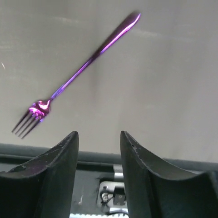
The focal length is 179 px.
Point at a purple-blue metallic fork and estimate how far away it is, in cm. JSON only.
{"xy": [78, 73], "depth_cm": 22.4}
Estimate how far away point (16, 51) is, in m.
0.211
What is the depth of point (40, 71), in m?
0.223
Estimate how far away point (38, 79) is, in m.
0.227
